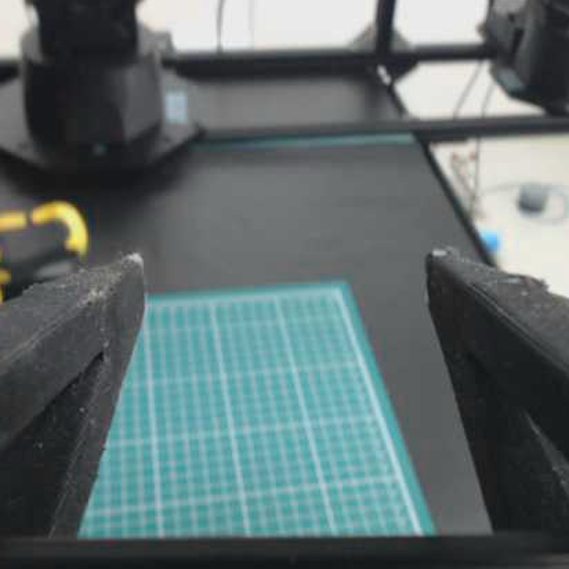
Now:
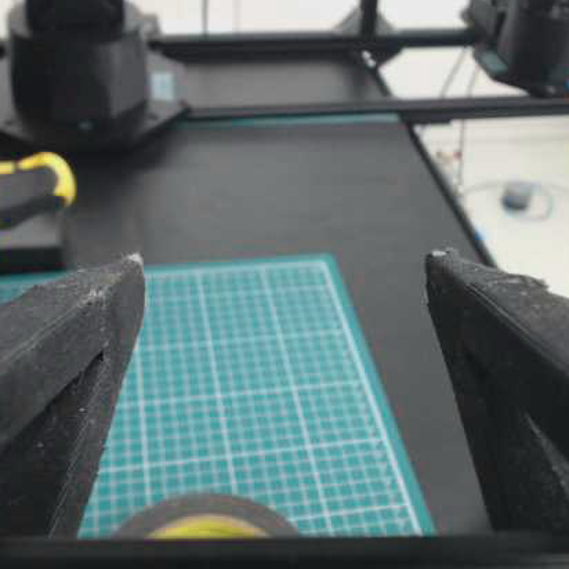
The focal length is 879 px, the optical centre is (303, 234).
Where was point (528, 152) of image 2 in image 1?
[544, 153]
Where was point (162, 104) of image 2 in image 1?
[176, 126]
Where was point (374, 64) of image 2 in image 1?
[390, 80]
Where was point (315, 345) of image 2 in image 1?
[329, 379]
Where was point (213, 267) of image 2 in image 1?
[227, 296]
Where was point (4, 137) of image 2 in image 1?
[18, 160]
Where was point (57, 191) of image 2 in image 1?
[69, 243]
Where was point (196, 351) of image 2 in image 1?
[209, 384]
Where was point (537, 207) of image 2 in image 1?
[553, 209]
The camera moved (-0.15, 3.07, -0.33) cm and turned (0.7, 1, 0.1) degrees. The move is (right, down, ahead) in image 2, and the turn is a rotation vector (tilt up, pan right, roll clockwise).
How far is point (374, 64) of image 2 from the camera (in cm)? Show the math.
In image 1: (390, 80)
Lens distortion: small
Without the rotation = (390, 80) rotated by (-0.7, -1, -0.1) degrees = (374, 91)
Shift in y = 91 - 64 = 27 px
Pixels from centre = 91 - 234 = -143 px
Depth = (focal length · move down - pixels from centre · move ahead) / shift = (879 · 3.07 - (-143) · (-0.33)) / 27 = (2698.53 - 47.19) / 27 = 2651.34 / 27 = 98.2 cm
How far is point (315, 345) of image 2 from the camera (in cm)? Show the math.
In image 1: (329, 379)
Lens distortion: small
Without the rotation = (329, 379) rotated by (-0.7, -1, -0.1) degrees = (314, 390)
Shift in y = 390 - 345 = 45 px
Pixels from centre = 390 - 234 = 156 px
Depth = (focal length · move down - pixels from centre · move ahead) / shift = (879 · 3.07 - 156 · (-0.33)) / 45 = (2698.53 - (-51.48)) / 45 = 2750.01 / 45 = 61.1 cm
